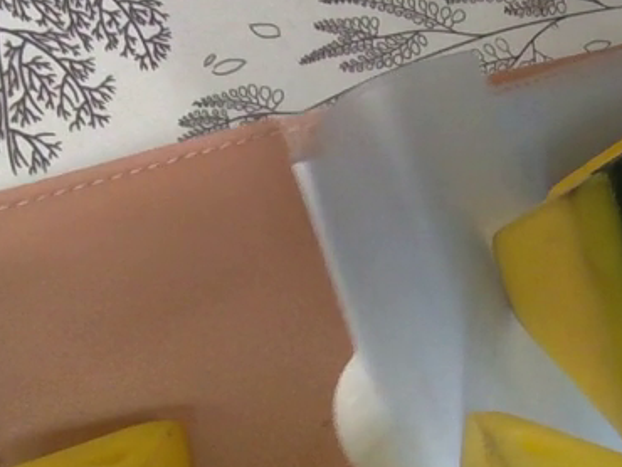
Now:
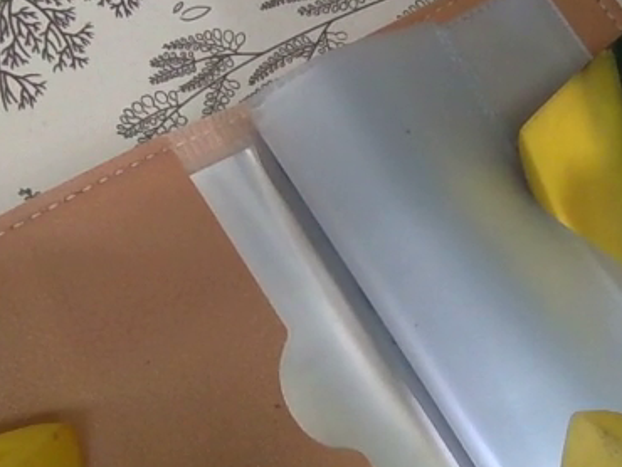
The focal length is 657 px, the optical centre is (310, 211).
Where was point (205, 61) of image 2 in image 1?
[240, 120]
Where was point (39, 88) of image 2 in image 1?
[53, 149]
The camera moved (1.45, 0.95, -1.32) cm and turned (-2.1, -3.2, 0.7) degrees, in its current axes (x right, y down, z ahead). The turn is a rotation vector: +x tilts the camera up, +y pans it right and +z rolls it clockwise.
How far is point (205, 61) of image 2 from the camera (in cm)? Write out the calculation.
Match in image 1: (240, 120)
Lens distortion: small
Without the rotation = (240, 120) rotated by (2.1, 3.2, -0.7) degrees = (275, 96)
Shift in x = 275 - 205 = 70 px
Pixels from centre = 275 - 310 = -35 px
Depth = (focal length * move right - pixels from centre * move ahead) / shift = (657 * 1.45 - (-35) * (-1.32)) / 70 = (952.65 - 46.2) / 70 = 906.45 / 70 = 12.9 cm
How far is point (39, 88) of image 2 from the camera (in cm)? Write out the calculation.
Match in image 1: (53, 149)
Lens distortion: small
Without the rotation = (53, 149) rotated by (2.1, 3.2, -0.7) degrees = (93, 129)
Shift in x = 93 - 39 = 54 px
Pixels from centre = 93 - 310 = -217 px
Depth = (focal length * move right - pixels from centre * move ahead) / shift = (657 * 1.45 - (-217) * (-1.32)) / 54 = (952.65 - 286.44) / 54 = 666.21 / 54 = 12.3 cm
